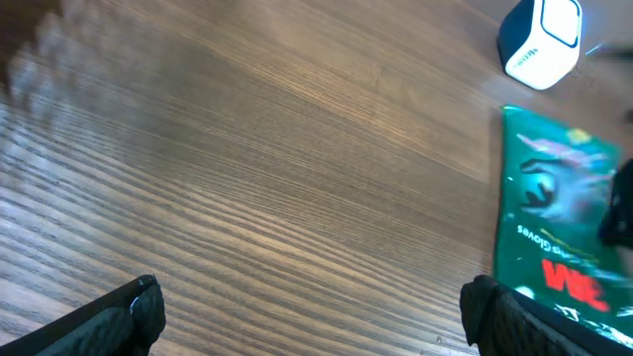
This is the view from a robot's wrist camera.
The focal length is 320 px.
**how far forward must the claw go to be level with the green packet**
Something like 170 millimetres.

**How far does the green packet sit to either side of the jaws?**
Roughly 230 millimetres to the right.

